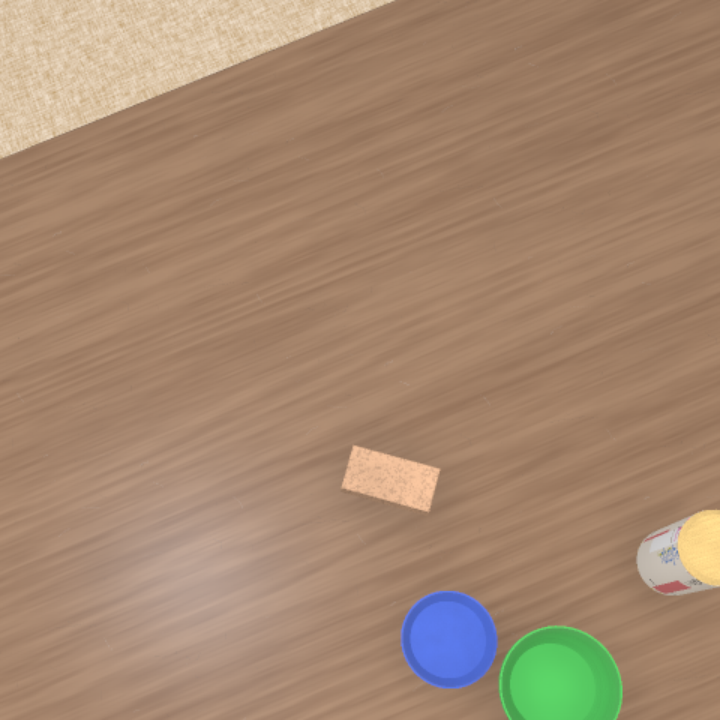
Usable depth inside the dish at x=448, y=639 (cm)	1 cm
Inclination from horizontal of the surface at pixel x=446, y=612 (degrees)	0°
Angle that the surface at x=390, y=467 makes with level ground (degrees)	0°
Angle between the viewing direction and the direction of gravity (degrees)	14°
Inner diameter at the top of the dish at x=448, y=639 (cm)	7 cm
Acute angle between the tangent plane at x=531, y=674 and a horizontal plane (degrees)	0°
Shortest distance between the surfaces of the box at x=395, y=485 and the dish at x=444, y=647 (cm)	6 cm
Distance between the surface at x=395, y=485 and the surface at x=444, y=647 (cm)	13 cm
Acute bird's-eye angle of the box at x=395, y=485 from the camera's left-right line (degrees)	15°
